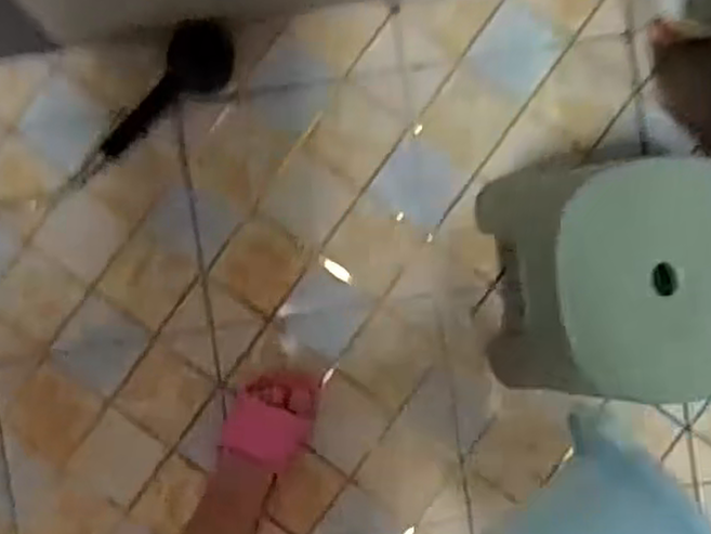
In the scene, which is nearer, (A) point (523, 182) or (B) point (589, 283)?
(B) point (589, 283)

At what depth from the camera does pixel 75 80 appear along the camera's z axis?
1.000 m

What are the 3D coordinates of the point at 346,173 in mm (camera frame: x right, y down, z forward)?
(-13, -124, 1086)

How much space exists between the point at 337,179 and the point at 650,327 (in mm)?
425

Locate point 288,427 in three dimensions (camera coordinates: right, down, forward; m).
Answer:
(-0.089, 0.211, 1.058)

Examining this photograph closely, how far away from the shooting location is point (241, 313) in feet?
3.537

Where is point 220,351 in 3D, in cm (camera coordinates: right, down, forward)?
(-18.2, 11.3, 107.0)

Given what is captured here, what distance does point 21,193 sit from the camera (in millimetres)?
1017

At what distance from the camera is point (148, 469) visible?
41.23 inches

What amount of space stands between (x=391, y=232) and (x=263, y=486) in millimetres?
369

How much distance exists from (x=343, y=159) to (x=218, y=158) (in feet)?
0.548

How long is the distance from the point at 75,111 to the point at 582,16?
673 mm

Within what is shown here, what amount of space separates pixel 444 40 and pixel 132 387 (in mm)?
612

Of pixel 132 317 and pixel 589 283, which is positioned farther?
pixel 132 317

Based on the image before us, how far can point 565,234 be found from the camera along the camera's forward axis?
87.5 cm

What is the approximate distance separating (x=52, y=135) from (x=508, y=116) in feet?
1.948

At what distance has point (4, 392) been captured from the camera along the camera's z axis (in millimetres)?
1016

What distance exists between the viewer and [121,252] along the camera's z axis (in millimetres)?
1038

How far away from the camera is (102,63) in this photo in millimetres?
1009

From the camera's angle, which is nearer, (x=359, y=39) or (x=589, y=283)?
(x=589, y=283)

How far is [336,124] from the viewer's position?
1.084 meters
